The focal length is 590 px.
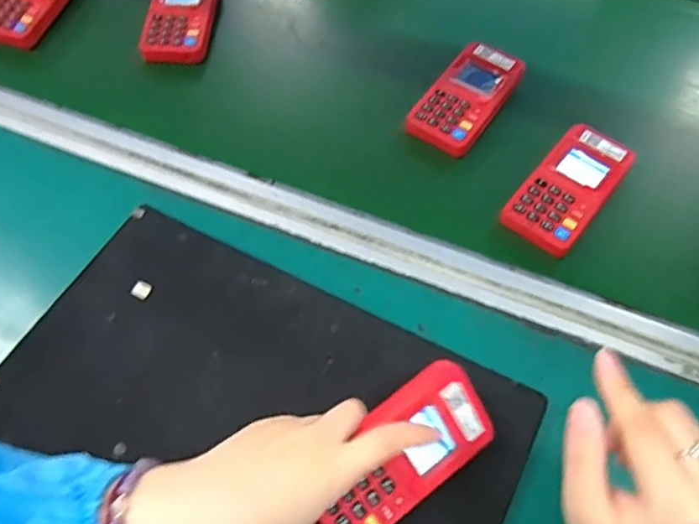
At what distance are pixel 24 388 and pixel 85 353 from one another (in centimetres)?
4.5

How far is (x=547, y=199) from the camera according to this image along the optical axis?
1.592 feet

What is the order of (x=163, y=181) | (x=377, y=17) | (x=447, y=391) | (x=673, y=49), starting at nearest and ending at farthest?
1. (x=447, y=391)
2. (x=163, y=181)
3. (x=377, y=17)
4. (x=673, y=49)

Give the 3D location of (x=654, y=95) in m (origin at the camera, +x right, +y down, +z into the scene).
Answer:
(0.907, -0.494, 1.751)

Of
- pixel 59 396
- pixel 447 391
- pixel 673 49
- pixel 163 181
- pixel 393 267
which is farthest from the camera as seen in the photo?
pixel 673 49

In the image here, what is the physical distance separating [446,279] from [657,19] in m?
1.538

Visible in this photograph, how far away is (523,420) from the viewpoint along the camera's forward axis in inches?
15.66

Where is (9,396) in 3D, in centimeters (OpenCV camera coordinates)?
(-23.5, 9.3, 41.3)

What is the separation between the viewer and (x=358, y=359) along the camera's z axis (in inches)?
16.61

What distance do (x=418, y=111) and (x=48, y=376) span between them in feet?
1.205

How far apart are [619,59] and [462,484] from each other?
1662 mm

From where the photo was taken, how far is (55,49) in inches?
24.19

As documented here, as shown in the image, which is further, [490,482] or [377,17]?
[377,17]

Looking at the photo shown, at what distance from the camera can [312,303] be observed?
442 millimetres

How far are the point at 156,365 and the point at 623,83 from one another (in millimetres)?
1734

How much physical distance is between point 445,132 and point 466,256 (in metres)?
0.123

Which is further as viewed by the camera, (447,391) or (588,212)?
(588,212)

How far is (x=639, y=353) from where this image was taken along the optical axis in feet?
1.424

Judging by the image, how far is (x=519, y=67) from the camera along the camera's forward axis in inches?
21.72

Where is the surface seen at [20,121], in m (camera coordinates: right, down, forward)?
(-0.312, -0.134, 0.569)

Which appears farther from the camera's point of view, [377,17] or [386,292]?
[377,17]

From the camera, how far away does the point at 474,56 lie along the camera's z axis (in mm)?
558

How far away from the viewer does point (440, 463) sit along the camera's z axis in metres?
0.369
